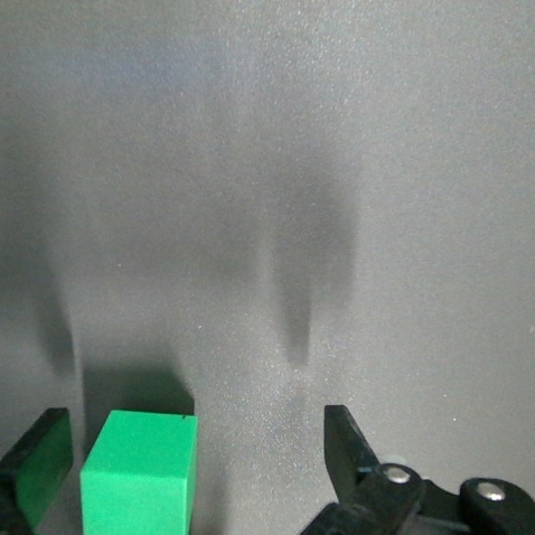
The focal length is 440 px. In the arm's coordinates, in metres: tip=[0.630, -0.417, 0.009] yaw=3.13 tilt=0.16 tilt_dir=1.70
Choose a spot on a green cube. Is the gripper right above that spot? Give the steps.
Green cube: at (139, 476)
Going straight down, the gripper lands at: (199, 435)
Offset right in the image ≈ -0.019 m
Offset up in the image ≈ 0.001 m
Image right, in the arm's axes = (cos(yaw), sin(yaw)) = (cos(3.13), sin(3.13)) = (-1.000, 0.012)
Image up, in the arm's axes = (-sin(yaw), cos(yaw)) = (-0.012, -1.000)
Move = offset right · image right + offset up · image up = -0.019 · (-1.000, 0.012) + 0.001 · (-0.012, -1.000) = (0.019, -0.001) m
New position = tip + move = (0.630, -0.417) + (0.019, -0.001) = (0.649, -0.418) m
Distance to move = √(0.019² + (-0.001)²) = 0.019 m
Lined up (within 0.02 m)? 0.019 < 0.02, so yes
